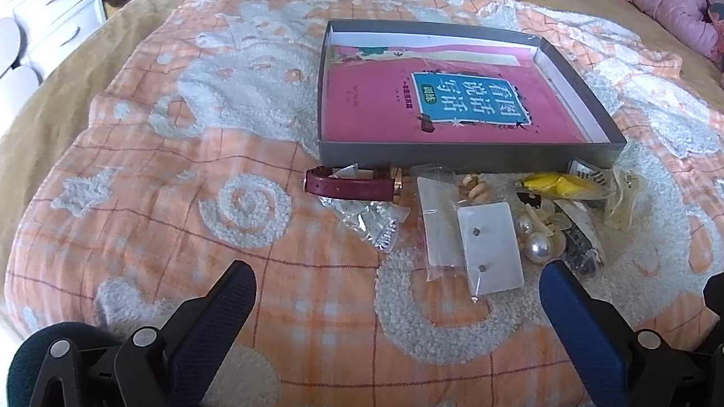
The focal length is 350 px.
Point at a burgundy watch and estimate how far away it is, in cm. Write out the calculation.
Location: (384, 186)
Opposite edges: (304, 184), (401, 186)
Apparent size = sqrt((401 - 304)**2 + (186 - 184)**2) = 97 px
Actual size ~ 6.8 cm
Distance = focal length * actual size / apparent size = 350 * 6.8 / 97 = 24.5 cm
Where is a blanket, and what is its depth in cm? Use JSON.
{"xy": [353, 357], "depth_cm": 19.1}
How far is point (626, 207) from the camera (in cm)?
25.7
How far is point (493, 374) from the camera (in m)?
0.192
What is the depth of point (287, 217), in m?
0.245
